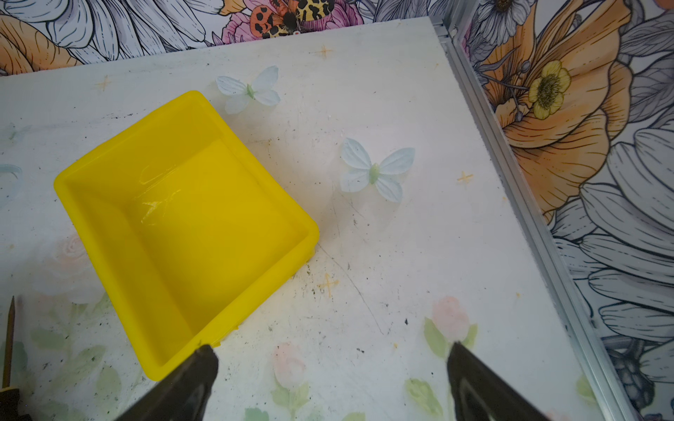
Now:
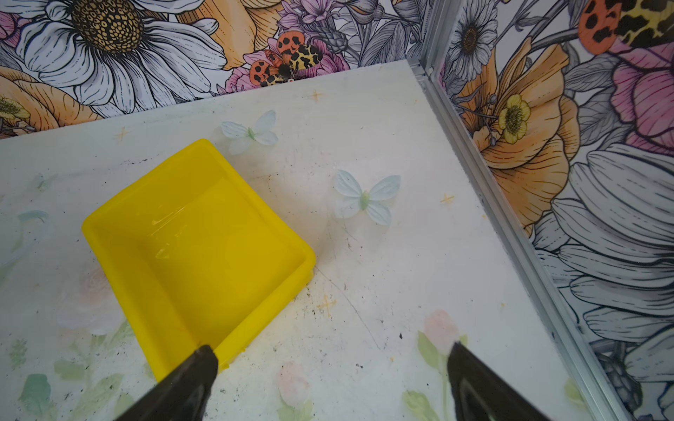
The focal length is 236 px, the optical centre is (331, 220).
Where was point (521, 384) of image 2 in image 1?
[531, 378]
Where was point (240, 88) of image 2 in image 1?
[239, 39]
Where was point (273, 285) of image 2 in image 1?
[271, 260]
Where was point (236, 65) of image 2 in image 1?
[234, 9]
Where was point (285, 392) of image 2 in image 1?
[280, 373]
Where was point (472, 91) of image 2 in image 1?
[501, 57]
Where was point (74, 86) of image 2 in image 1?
[46, 22]
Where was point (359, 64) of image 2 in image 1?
[375, 19]
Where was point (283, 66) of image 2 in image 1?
[289, 14]
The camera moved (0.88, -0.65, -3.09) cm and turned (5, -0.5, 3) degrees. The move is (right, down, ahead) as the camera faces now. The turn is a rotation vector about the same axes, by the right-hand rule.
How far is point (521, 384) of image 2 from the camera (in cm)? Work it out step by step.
Same point in image 1: (531, 378)
Lens distortion: small, but non-square pixels can throw off triangulation
Estimated depth: about 26.4 cm
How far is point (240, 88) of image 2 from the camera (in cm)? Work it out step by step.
Same point in image 1: (239, 39)
Lens distortion: small, but non-square pixels can throw off triangulation
Estimated depth: about 51.0 cm
